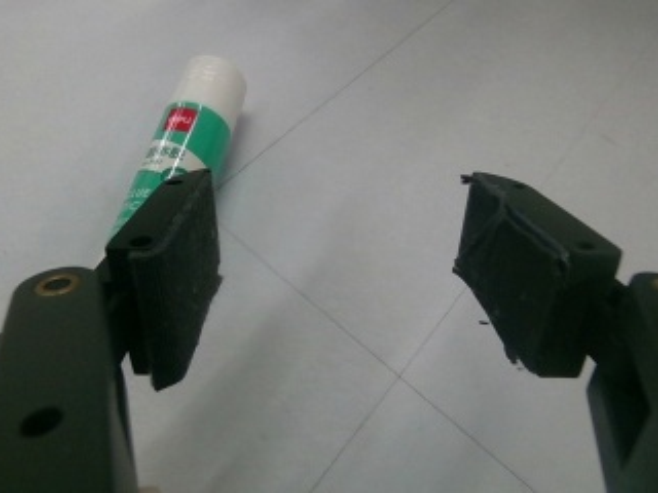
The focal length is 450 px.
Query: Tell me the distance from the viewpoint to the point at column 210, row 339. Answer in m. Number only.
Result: 0.140
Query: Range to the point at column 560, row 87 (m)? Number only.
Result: 0.211
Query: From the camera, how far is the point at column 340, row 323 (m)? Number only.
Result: 0.147
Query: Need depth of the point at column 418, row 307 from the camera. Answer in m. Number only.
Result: 0.152
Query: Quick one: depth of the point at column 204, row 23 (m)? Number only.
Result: 0.210
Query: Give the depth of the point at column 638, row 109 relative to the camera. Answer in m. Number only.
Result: 0.209
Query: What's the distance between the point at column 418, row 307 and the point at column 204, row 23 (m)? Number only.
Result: 0.166
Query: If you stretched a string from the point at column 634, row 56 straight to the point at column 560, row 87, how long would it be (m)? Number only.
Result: 0.051
